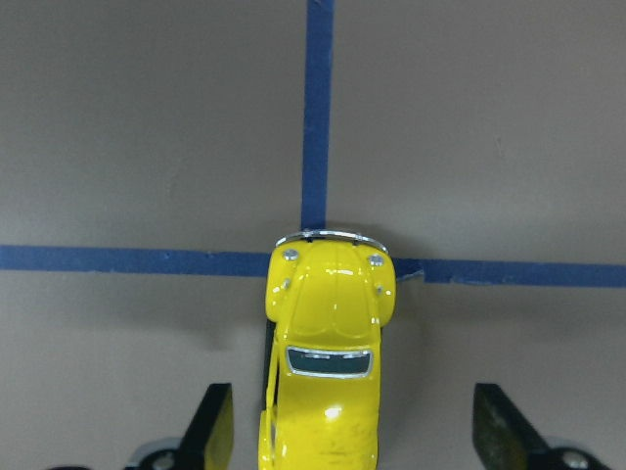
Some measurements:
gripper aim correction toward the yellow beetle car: 0.7 centimeters to the left, 4.4 centimeters up.
